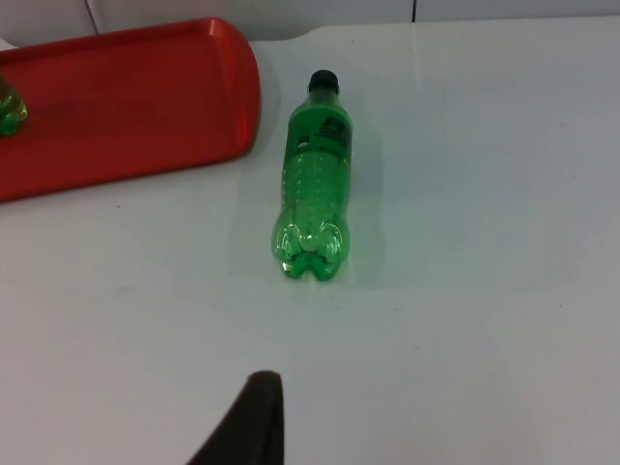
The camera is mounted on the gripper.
* **the bottle at (311, 232) width (real):** 5.8 centimetres
* **the black cap camera distance:** 59.6 centimetres
* **the bottle at (311, 232) distance to camera:** 45.4 centimetres
* **distance the tray at (147, 101) to the black cap at (324, 79):** 20.1 centimetres
